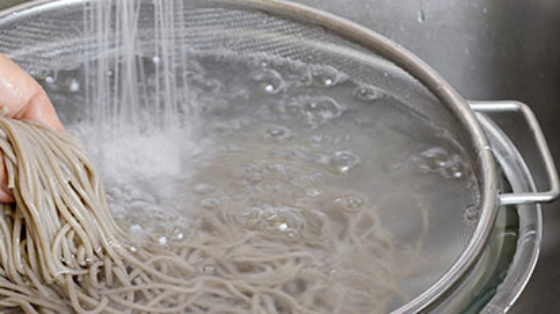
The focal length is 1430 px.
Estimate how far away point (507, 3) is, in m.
0.761
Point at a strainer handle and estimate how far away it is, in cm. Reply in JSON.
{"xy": [538, 144], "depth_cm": 60.6}
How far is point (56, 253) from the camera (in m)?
0.559
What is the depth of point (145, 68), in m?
0.712
